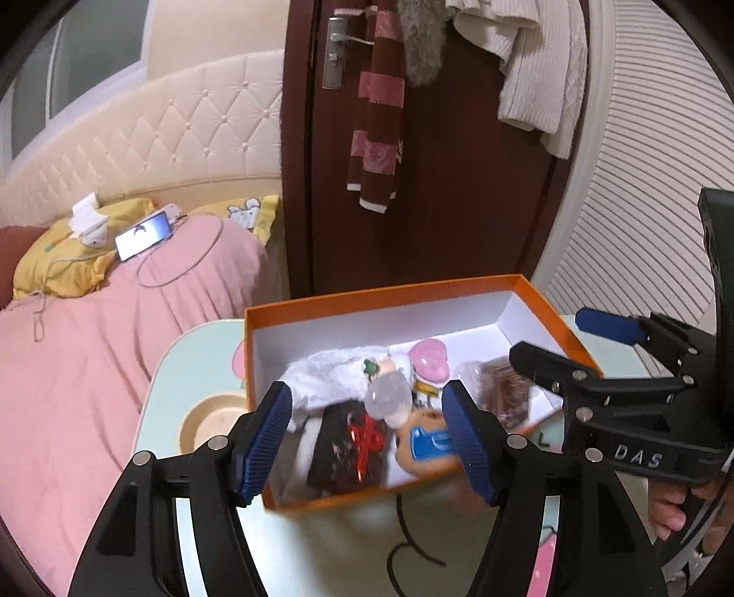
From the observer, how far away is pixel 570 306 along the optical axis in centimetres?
68.5

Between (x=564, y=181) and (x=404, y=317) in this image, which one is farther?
(x=564, y=181)

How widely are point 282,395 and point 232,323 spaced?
0.587 feet

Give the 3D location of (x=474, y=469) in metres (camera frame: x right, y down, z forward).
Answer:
(0.032, 0.047, 0.070)

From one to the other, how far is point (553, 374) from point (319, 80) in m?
0.700

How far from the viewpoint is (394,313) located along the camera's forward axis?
0.216 m

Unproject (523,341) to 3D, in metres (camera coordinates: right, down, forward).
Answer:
(0.085, 0.016, 0.134)

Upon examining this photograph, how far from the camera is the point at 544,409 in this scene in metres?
0.204

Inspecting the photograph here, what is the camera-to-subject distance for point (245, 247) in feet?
1.783

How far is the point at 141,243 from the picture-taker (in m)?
0.522

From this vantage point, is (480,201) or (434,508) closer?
(434,508)

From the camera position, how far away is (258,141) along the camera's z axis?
56.4 cm

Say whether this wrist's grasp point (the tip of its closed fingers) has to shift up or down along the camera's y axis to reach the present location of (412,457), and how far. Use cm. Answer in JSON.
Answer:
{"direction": "down", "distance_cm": 5.1}

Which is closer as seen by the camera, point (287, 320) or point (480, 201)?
point (287, 320)

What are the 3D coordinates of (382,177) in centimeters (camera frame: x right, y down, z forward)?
(3.4, -28.7, 55.6)

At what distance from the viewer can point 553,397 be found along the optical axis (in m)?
0.207

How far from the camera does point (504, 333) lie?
264mm

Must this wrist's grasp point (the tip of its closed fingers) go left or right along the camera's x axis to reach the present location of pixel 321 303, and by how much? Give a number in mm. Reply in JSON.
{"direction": "left", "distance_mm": 30}

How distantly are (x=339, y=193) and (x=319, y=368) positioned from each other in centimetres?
59.3

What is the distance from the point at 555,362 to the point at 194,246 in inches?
24.48

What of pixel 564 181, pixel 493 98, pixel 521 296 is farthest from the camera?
pixel 564 181

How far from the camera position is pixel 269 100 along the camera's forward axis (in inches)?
19.54

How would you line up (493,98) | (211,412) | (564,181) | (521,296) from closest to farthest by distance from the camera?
(211,412), (521,296), (493,98), (564,181)

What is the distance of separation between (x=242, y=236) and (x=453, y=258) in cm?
59.4

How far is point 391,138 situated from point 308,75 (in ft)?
0.848

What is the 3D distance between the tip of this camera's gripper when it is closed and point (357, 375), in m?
0.052

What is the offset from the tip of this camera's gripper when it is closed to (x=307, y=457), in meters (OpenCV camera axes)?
(-0.034, 0.049, 0.014)
